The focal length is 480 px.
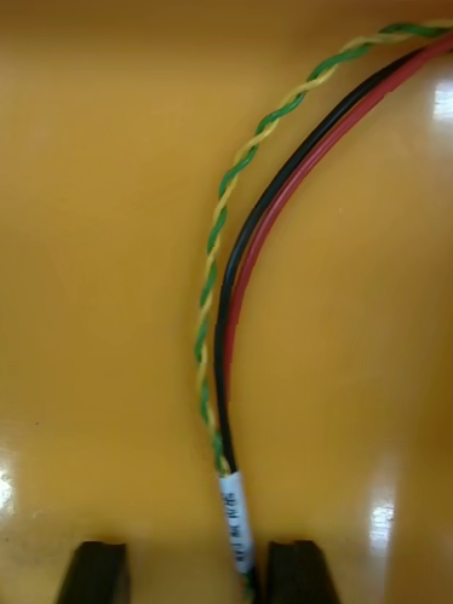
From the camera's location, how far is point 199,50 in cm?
7.4

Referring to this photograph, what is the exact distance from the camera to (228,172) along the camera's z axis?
0.079 metres

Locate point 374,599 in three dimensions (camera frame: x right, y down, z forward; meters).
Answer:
(0.033, 0.066, 0.104)

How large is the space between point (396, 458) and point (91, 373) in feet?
0.202

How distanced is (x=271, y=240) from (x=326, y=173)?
0.045 feet

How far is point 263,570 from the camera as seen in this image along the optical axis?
100 mm

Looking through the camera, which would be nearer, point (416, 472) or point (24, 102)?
point (24, 102)

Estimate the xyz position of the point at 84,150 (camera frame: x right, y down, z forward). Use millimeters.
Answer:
(-23, -24, 77)

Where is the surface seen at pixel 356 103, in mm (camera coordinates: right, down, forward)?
(20, -31, 77)

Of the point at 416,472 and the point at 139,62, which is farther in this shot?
the point at 416,472

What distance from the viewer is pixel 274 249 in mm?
83

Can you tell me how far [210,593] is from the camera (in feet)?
0.332

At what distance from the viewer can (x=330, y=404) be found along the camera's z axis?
9.1 cm

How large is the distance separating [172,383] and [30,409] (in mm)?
28

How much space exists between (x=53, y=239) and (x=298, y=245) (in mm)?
42

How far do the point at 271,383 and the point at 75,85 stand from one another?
60mm

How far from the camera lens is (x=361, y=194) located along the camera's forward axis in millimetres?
81

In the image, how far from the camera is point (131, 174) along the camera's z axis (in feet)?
0.257

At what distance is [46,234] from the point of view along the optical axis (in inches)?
3.15

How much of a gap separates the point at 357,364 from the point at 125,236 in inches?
1.88
